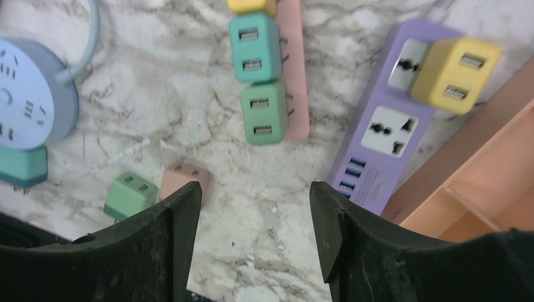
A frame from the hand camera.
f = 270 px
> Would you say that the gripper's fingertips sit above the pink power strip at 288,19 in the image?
No.
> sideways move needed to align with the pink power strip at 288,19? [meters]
Right: 0.022 m.
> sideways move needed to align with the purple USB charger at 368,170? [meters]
Right: 0.088 m.
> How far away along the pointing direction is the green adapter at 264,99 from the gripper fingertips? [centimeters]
5.9 cm.
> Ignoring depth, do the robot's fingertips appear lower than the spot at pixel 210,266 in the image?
No.
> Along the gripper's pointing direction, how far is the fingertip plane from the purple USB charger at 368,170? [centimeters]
4.9 cm.
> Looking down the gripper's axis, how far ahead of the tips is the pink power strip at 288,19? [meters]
0.124 m.
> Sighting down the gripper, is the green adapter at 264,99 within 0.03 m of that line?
Yes.
